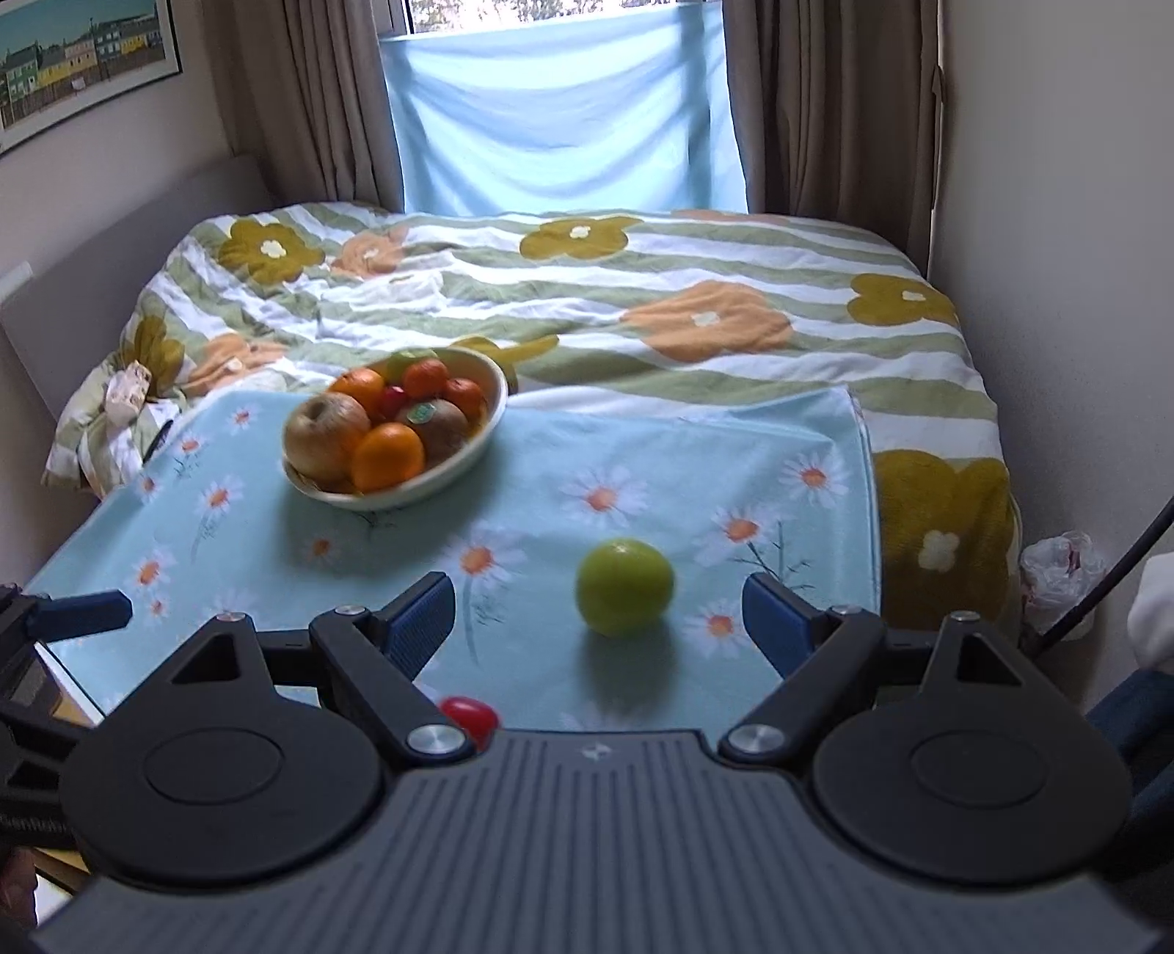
Prompt: From which side should air be blown at the large russet apple at pixel (x=323, y=432) to move it away from the photo's middle, left or right?
Response: Right.

Prompt: To bring the green apple at pixel (x=625, y=577) toward the large russet apple at pixel (x=323, y=432), should the gripper drag it leftward in the image?
Response: Yes.

